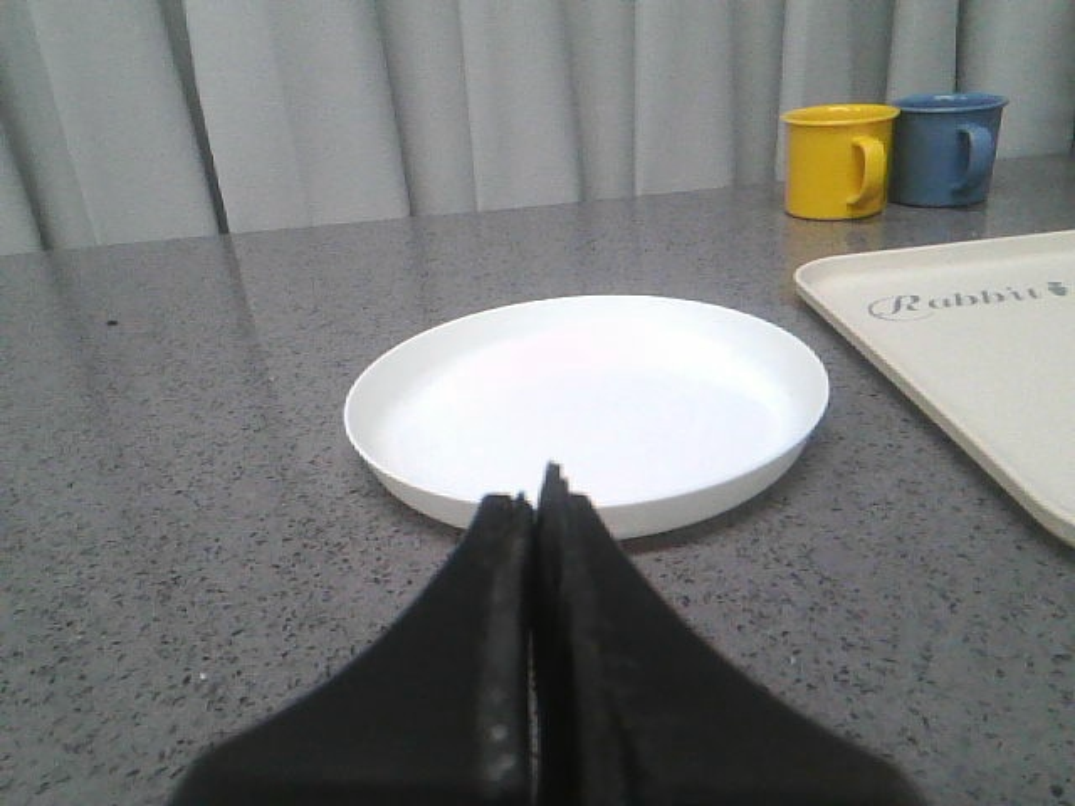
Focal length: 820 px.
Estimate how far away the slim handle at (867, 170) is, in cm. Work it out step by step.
Physical span ≈ 4.4 cm
Edge pixels: (864, 203), (870, 138)
Span in the image = √((870 − 864)² + (203 − 138)²) = 65 px
Distance = focal length × physical span ÷ span in the image = 820 × 4.4 ÷ 65 = 55.5 cm
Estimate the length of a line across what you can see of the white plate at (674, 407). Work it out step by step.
Physical span ≈ 17.3 cm
Edge pixels: (345, 416), (820, 416)
Span in the image = 820 − 345 = 475 px
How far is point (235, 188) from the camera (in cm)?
68.6
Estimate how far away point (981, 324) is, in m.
0.386
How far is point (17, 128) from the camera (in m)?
0.666
